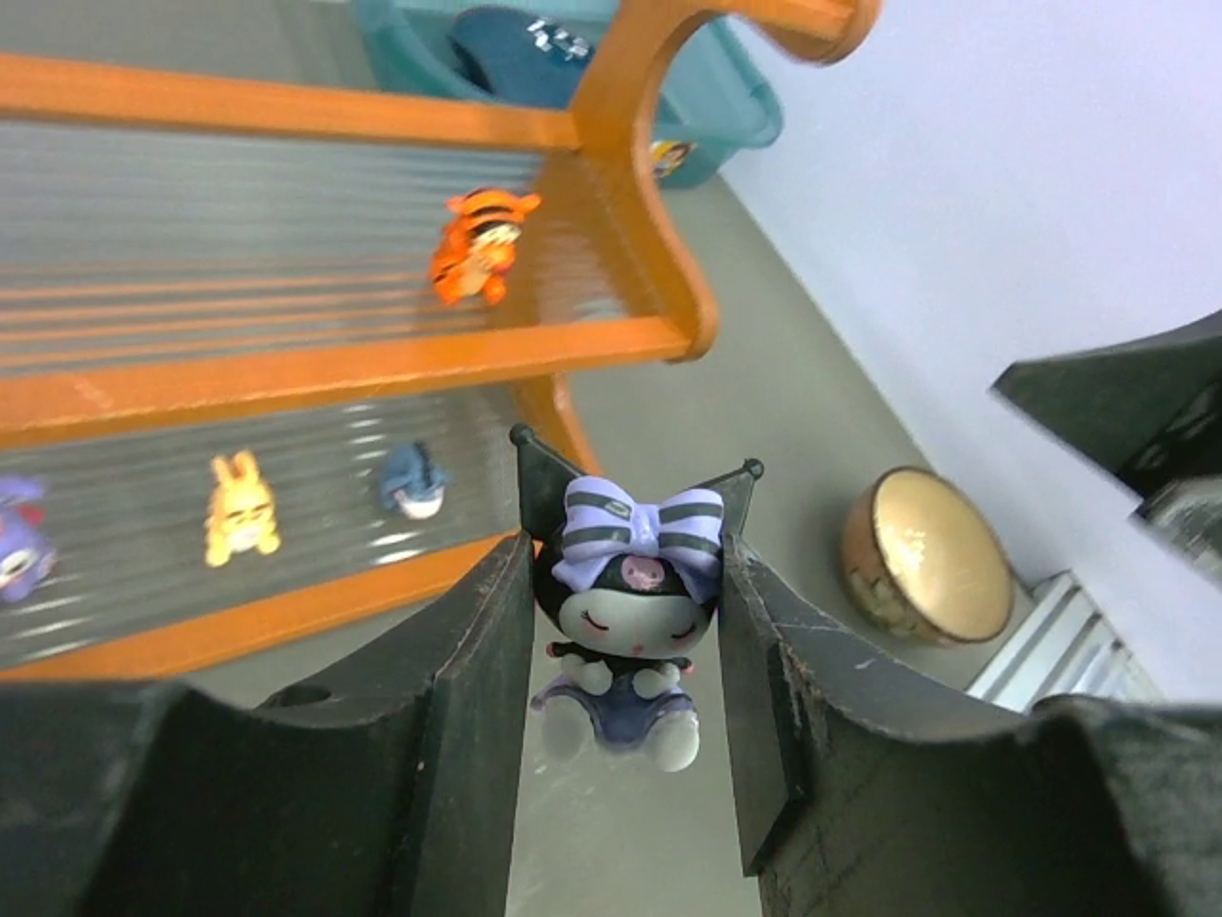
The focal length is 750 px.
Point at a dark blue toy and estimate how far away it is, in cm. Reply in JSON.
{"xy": [413, 482], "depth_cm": 36.3}
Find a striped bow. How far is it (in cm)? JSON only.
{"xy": [608, 526], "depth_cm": 13.0}
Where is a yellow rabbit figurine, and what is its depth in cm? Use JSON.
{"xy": [239, 524], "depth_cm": 31.6}
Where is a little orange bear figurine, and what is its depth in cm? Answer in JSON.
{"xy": [472, 258], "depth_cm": 27.9}
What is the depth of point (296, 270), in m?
0.29
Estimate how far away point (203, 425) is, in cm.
37.7
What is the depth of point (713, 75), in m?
0.73
